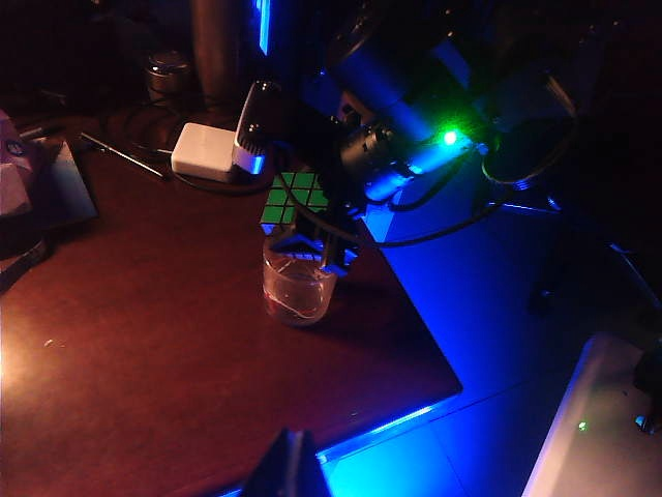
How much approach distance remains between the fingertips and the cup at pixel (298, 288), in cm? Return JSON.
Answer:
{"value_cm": 31.9}
